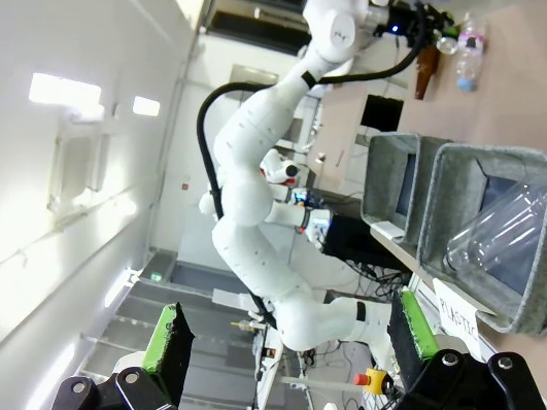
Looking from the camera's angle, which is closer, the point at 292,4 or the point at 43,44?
the point at 43,44

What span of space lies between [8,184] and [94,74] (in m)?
1.253

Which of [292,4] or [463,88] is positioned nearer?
[463,88]

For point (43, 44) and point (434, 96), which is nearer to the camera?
point (434, 96)

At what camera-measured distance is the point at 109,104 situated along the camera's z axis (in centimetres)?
313.9

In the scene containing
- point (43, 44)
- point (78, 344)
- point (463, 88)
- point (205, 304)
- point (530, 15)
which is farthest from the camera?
point (205, 304)

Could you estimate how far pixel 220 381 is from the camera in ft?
11.274

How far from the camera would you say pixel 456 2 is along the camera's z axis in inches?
92.43

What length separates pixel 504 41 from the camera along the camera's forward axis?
1.914 feet

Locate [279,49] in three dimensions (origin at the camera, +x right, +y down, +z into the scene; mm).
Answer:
(90, -2370, 5427)

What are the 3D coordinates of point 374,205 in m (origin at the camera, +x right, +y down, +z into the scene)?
(0.266, 0.000, 0.967)

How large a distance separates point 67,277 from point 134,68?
7.030 ft

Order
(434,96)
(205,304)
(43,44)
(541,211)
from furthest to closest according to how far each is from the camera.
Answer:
(205,304)
(43,44)
(434,96)
(541,211)

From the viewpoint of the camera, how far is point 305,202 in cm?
236.8

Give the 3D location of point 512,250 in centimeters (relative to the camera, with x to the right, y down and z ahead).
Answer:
(36.4, 6.7, 49.0)

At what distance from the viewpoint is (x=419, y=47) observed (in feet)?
2.422

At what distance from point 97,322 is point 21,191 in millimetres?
2163

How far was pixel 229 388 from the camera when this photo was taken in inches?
132.83

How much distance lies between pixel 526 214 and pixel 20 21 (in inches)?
92.29

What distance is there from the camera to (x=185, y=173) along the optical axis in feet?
17.989

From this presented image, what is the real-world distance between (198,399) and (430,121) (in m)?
3.254

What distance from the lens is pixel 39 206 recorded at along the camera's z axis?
2.276 m

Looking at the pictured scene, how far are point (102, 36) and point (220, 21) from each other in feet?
10.220
